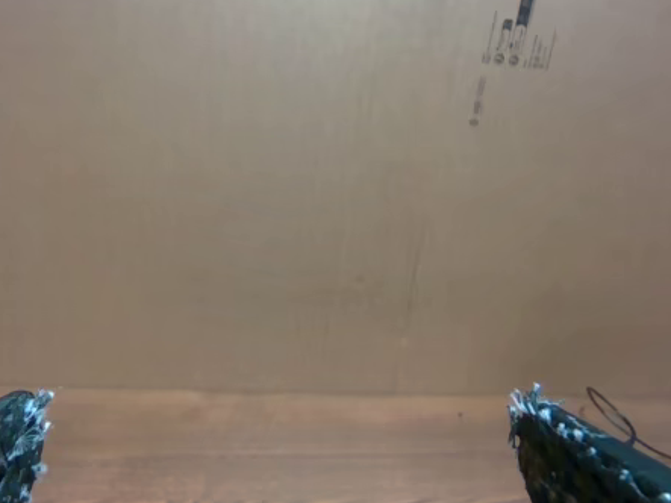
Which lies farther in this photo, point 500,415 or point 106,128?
point 500,415

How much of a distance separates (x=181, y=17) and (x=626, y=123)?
2.435 ft

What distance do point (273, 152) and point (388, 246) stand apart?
0.257m

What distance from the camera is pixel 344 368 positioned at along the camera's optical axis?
3.045 feet

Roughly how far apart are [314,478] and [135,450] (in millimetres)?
273

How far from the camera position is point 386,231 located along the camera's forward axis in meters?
0.858

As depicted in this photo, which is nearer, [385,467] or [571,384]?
[385,467]

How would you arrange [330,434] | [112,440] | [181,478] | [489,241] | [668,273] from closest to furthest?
[181,478]
[112,440]
[330,434]
[489,241]
[668,273]

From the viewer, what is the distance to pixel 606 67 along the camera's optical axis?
2.724 ft

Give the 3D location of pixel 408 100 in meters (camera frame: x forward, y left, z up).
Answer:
(0.795, -0.114, 0.240)

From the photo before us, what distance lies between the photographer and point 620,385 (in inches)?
41.49

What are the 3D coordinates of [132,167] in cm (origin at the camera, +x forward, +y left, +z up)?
(74.6, 32.0, 13.2)

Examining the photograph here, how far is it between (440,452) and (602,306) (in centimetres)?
43.3

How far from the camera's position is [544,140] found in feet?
2.804

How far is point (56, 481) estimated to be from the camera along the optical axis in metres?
0.645

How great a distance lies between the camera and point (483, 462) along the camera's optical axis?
0.811 m

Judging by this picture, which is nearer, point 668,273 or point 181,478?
point 181,478

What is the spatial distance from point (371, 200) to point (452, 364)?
14.40 inches

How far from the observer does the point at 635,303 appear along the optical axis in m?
0.995

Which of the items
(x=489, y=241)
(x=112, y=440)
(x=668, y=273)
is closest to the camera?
(x=112, y=440)

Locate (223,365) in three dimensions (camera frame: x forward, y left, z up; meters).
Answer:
(0.883, 0.205, -0.208)

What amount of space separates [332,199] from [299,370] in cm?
32.6

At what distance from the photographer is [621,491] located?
7.2 centimetres
